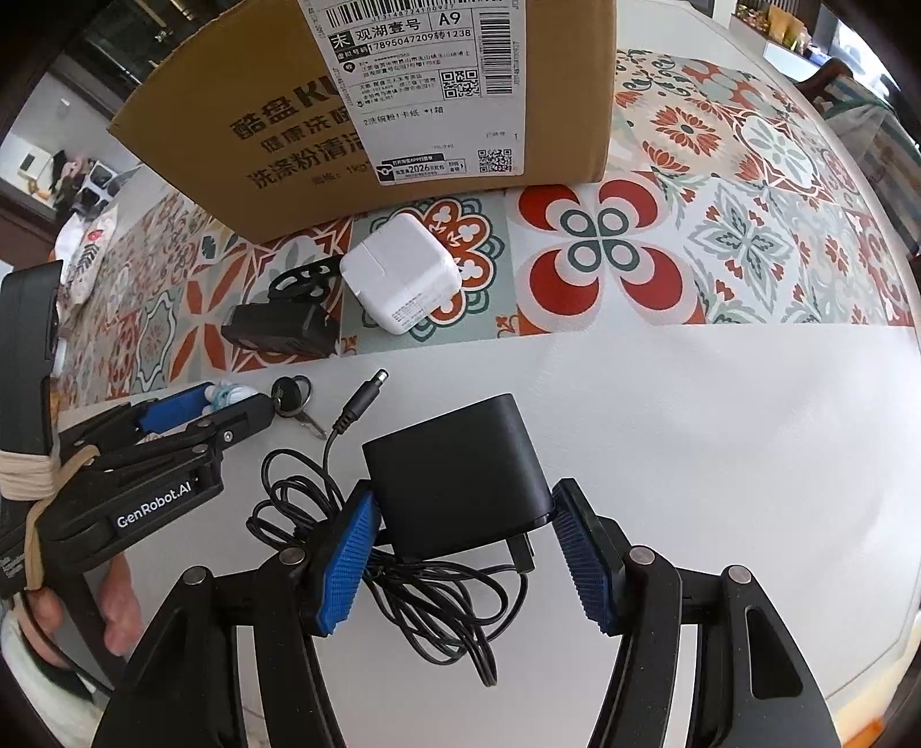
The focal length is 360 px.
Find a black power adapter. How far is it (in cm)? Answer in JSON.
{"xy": [458, 475], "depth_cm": 10.1}
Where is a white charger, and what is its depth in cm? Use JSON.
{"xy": [400, 274], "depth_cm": 14.5}
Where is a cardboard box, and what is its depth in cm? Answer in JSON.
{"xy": [403, 98], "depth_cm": 10.6}
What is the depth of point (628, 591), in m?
0.06
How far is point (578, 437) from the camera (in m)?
0.14
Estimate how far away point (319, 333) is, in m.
0.16
